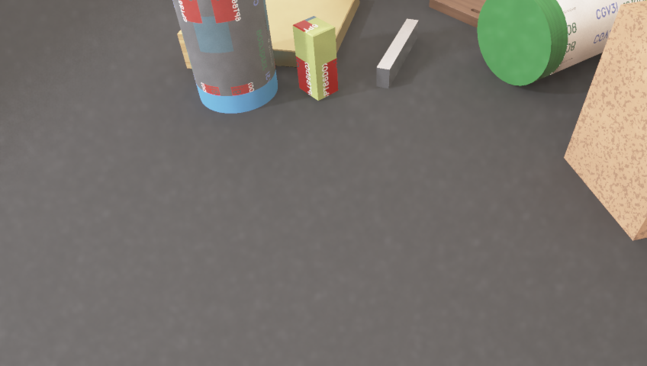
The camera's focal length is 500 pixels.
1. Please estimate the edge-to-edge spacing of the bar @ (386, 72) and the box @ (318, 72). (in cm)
2.9
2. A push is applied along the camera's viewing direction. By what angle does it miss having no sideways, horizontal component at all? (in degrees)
45
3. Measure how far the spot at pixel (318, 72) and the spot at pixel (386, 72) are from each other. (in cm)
5.1
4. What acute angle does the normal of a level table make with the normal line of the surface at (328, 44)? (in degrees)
90
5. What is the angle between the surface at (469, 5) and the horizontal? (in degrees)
2
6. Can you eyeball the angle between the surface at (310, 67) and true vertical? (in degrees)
0
